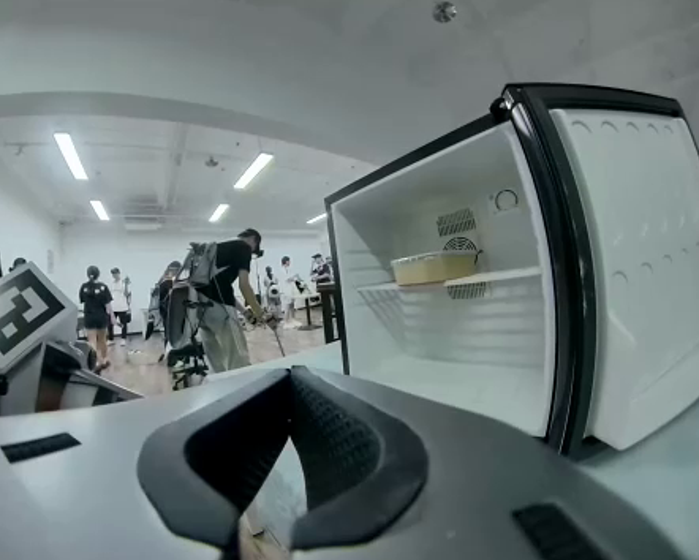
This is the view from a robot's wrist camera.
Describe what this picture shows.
A wrist-camera view of a gripper in front of an open mini fridge with a pale yellow item inside, with several people in a bright white room behind.
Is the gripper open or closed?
The gripper is closed, with its fingertips together.
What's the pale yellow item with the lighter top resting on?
It's on the shelf inside the open fridge.
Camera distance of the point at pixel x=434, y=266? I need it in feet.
Roughly 1.3 feet
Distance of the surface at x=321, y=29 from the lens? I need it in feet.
Roughly 5.0 feet
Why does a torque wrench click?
It clicks to signal that the set torque has been reached.
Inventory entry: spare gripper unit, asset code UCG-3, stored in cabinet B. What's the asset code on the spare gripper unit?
UCG-3
